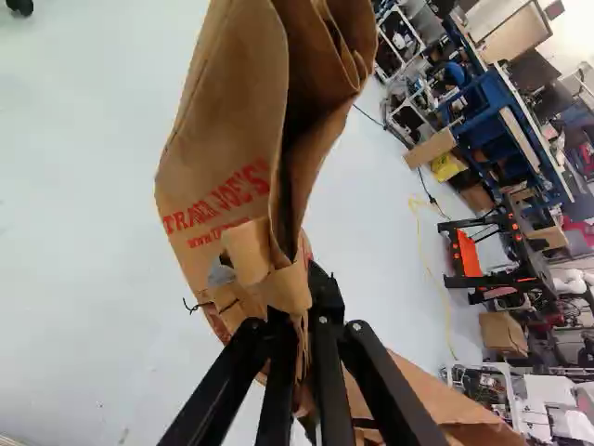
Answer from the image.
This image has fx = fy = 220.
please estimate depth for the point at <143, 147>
0.956 m
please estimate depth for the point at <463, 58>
3.940 m
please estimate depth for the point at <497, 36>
5.342 m
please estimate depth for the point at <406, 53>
2.771 m
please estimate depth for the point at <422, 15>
2.492 m
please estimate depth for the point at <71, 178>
0.767 m
